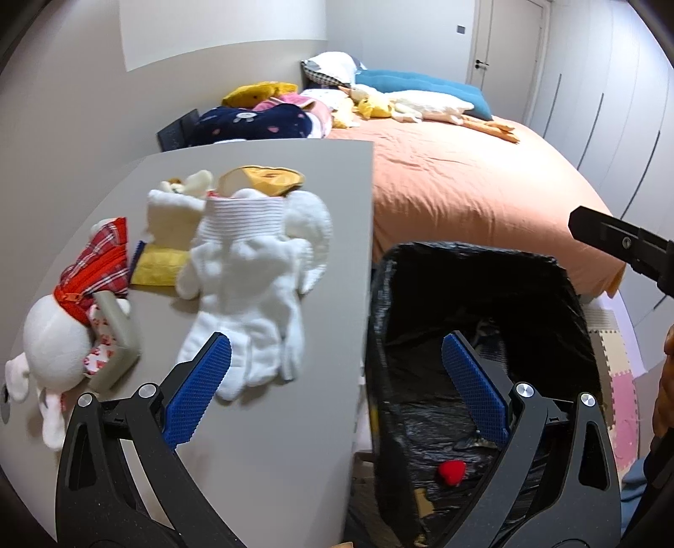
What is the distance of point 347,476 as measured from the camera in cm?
11.9

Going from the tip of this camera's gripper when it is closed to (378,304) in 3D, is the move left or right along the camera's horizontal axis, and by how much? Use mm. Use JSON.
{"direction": "right", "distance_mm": 43}

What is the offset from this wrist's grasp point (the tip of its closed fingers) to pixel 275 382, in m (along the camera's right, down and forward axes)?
(-0.042, 0.042, 0.029)

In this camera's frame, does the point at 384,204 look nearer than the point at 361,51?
Yes

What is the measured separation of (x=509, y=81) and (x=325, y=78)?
91.29 inches

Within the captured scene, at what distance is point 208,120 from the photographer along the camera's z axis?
0.507 metres

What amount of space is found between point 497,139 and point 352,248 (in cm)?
156.2

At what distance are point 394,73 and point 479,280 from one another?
78.03 inches

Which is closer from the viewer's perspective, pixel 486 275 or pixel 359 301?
pixel 359 301

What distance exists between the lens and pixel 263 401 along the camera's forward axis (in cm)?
15.0

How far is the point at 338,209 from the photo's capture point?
10.85 inches

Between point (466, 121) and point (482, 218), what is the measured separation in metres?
0.968

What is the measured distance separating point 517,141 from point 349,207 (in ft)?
5.363

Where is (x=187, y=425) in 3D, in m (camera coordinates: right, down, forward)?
(-0.050, 0.052, 0.064)

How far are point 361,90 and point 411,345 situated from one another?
1.548 meters

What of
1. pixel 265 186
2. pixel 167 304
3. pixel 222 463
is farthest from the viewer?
pixel 265 186

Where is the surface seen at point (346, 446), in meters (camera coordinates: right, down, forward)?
(0.005, 0.109, 0.132)

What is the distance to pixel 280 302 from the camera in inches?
6.84

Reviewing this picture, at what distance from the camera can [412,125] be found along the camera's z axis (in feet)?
4.062

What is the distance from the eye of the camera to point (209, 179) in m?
0.269

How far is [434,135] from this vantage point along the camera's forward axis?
1.158m

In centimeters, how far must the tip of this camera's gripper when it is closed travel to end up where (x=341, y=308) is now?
6.8

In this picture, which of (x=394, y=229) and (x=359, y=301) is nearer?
(x=359, y=301)

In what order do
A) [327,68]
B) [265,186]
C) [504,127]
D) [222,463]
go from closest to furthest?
[222,463] < [265,186] < [504,127] < [327,68]

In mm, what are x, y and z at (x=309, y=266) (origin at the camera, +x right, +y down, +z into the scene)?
(-24, -1, 214)

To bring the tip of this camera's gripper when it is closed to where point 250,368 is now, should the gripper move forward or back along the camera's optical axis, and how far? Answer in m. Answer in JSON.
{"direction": "forward", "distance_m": 0.030}

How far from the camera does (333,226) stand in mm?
259
